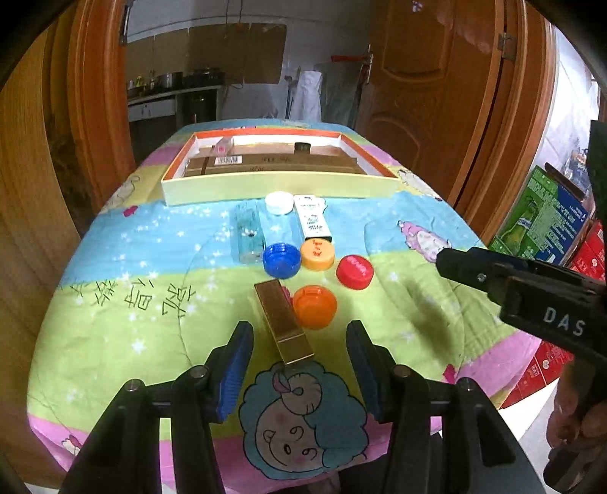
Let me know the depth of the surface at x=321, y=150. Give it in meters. around 0.409 m
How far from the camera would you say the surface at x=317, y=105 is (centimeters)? around 133.9 cm
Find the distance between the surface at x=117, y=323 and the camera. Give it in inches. around 5.0 in
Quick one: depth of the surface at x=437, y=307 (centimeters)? around 17.6 cm
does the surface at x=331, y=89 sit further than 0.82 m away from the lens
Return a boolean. true
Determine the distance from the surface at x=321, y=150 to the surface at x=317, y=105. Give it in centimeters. around 129.0 cm
